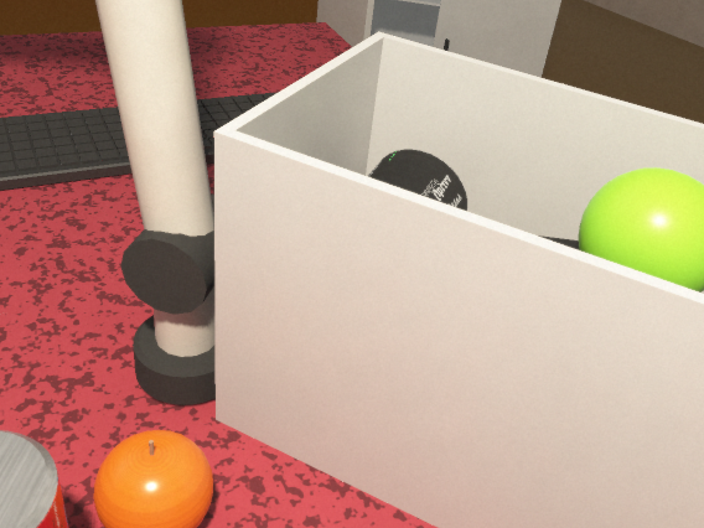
The point at (423, 160) has a depth from the camera of 509 millimetres.
Of the two, the point at (224, 388) and the point at (19, 107), the one nearest the camera is the point at (224, 388).
Going straight from the point at (19, 107) to the point at (558, 311) covers 720 millimetres.
The point at (265, 260) has a depth from the camera of 420 millimetres.
The depth of the point at (697, 376) is 332 millimetres.
The z-distance from the camera to the point at (207, 278) is 462 millimetres.
The point at (558, 311) has a depth from the camera of 348 millimetres.
